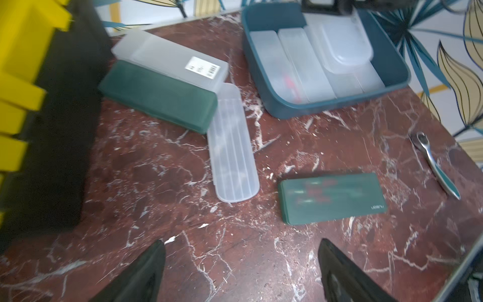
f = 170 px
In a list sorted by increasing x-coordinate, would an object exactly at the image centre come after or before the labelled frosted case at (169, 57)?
after
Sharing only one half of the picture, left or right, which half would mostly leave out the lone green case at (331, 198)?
left
